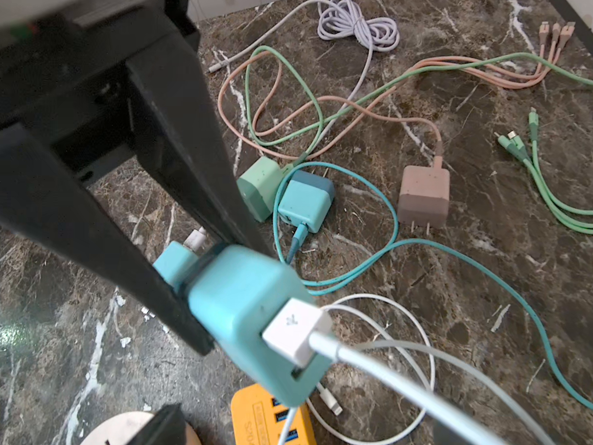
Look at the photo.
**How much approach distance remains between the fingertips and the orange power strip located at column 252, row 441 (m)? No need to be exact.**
Roughly 0.08 metres ahead of the tips.

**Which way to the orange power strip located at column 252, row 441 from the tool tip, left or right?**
It's left for the orange power strip located at column 252, row 441.

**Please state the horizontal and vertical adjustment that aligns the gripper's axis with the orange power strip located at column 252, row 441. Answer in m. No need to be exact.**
The in-plane displacement from the gripper axis to the orange power strip located at column 252, row 441 amounts to 0.04 metres to the left and 0.13 metres down.

